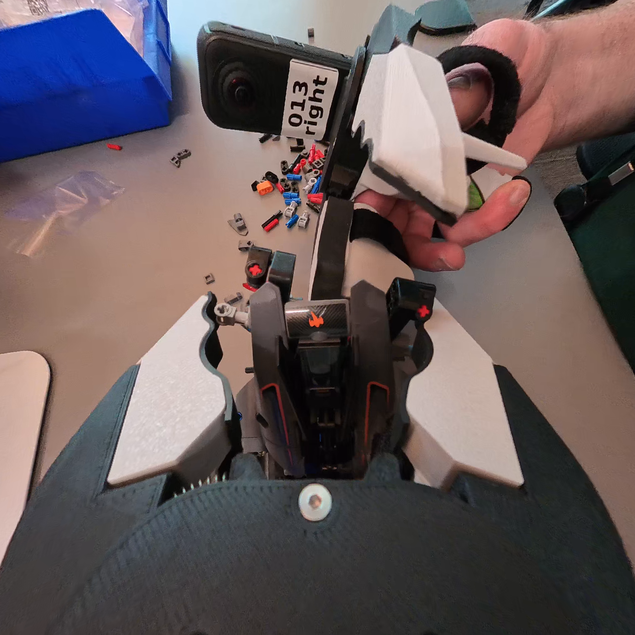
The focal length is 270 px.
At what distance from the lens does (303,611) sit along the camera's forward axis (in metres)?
0.04

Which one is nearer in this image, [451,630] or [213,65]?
[451,630]

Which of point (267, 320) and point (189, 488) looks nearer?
point (189, 488)

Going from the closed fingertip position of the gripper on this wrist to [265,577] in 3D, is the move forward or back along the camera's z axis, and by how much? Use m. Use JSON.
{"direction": "back", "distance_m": 0.111}

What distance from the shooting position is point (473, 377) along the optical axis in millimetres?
80

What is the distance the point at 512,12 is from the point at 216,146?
464 millimetres

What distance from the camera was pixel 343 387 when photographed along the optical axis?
0.11m

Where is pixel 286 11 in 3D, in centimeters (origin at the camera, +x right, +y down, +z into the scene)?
(-4.2, -41.9, 36.5)

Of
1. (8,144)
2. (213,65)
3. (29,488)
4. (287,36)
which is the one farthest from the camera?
(287,36)

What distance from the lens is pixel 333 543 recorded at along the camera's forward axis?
0.04m

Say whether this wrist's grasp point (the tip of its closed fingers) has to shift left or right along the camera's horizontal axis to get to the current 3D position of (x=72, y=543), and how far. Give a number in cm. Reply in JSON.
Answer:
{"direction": "left", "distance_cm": 4.4}

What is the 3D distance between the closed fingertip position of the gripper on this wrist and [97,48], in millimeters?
301

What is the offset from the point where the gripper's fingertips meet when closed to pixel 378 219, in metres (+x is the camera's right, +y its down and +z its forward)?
(0.035, -0.042, 0.003)

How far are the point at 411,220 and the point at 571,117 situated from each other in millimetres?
113

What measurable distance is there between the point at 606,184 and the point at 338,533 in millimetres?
318

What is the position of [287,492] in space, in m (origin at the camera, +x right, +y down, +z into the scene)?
(-0.006, 0.033, 0.051)

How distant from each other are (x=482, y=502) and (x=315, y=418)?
7.0cm

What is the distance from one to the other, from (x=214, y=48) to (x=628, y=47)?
23.8 centimetres

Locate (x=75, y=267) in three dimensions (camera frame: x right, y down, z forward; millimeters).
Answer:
(-236, -49, 261)

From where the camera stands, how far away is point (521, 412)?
0.230ft

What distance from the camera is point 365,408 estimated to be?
105 mm

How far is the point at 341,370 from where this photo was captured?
0.10m

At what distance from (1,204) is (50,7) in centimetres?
20.1

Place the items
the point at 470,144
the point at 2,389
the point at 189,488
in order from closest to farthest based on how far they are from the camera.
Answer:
1. the point at 189,488
2. the point at 470,144
3. the point at 2,389

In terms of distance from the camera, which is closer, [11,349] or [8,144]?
[11,349]

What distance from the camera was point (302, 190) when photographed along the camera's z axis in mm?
264

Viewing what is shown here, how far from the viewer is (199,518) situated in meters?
0.05
